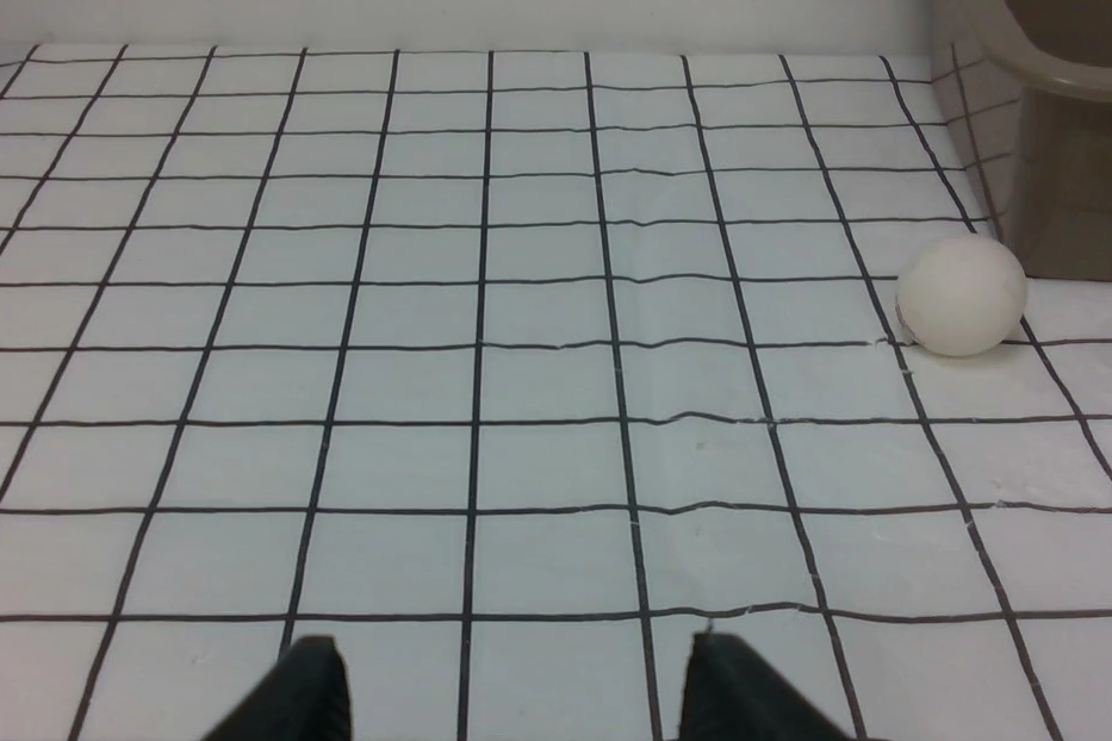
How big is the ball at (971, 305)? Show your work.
Real span ≈ 4.0 cm
Endpoints: (919, 253), (1004, 338)
Span in the image = √((1004 - 919)² + (338 - 253)²) = 120 px
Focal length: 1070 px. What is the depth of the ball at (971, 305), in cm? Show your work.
Distance = focal length · real span / span in the image = 1070 · 4.0 / 120 = 35.7 cm
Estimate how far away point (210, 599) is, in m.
0.298
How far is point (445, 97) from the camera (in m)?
0.528
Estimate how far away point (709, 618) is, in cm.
29.1
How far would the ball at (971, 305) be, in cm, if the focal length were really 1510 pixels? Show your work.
Distance = focal length · real span / span in the image = 1510 · 4.0 / 120 = 50.3 cm
